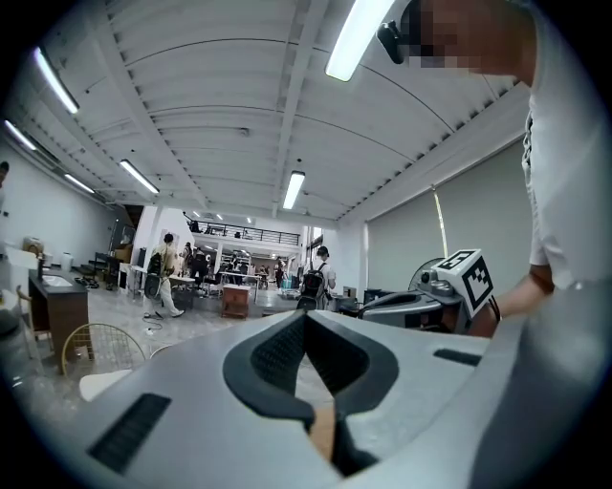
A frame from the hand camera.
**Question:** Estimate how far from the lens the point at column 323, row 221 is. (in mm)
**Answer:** about 4180 mm

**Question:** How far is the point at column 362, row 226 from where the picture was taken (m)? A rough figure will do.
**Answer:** about 3.28 m

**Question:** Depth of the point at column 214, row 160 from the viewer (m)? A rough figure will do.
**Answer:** about 2.04 m

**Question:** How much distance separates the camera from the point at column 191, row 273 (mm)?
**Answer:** about 3486 mm

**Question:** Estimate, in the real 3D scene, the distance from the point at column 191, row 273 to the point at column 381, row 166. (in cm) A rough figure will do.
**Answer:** about 519 cm

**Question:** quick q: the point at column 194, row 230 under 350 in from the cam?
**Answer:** yes

